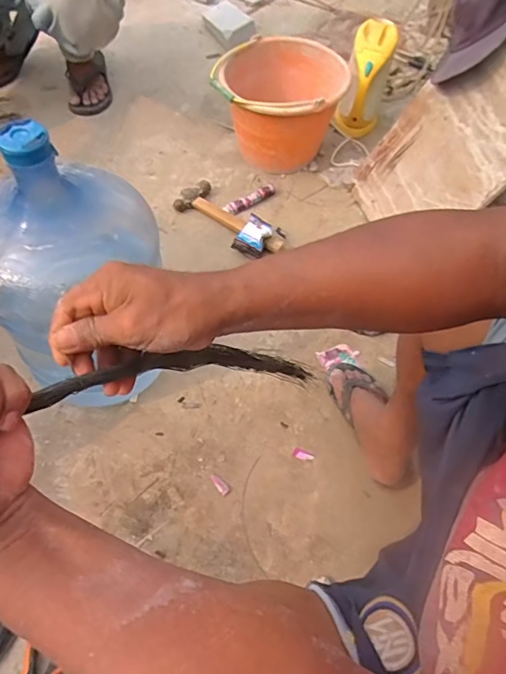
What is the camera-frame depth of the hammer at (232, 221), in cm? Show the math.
Edges: (178, 195), (284, 242)
True size across the view ≈ 27.7 cm
Size in the image = √((284 - 178)² + (242 - 195)²) = 116 px
Focal length ≈ 490 px
Distance = focal length × true size / size in the image = 490 × 27.7 / 116 = 117.0 cm
